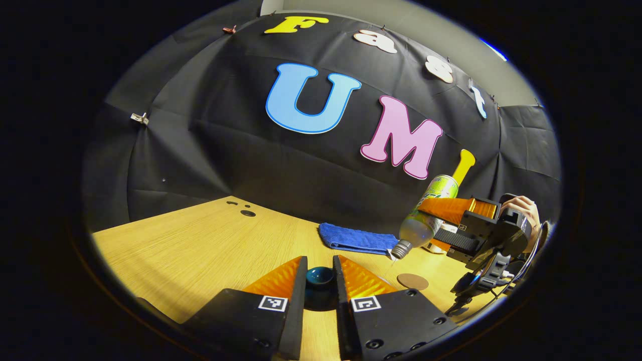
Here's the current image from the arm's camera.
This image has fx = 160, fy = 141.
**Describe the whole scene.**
A fisheye view shows a light wooden table in front of a black fabric backdrop decorated with colourful letters. A gripper with orange fingers and square black-and-white markers is holding or surrounding a small dark teal object at the bottom. On the right, another gripper with orange fingers holds a bottle, with a person's hand behind it, and a folded blue cloth lies on the table.

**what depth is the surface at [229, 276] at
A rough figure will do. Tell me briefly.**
Roughly 184 mm from the viewpoint.

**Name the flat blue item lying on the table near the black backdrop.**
A folded cloth

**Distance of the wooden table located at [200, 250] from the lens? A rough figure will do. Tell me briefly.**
Somewhere near 207 mm.

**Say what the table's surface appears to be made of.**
It appears to be made of light-coloured wood.

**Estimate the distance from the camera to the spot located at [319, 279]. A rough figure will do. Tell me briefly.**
Close to 105 mm.

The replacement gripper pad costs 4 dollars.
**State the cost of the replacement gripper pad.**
The replacement gripper pad costs 4 dollars.

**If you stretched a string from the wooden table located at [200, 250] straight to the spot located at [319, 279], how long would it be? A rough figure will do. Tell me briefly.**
~253 mm

